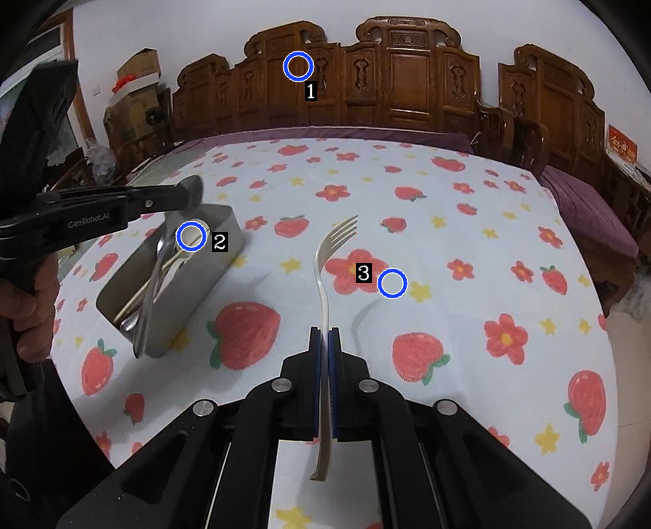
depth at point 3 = 260 mm
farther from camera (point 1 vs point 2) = Point 1
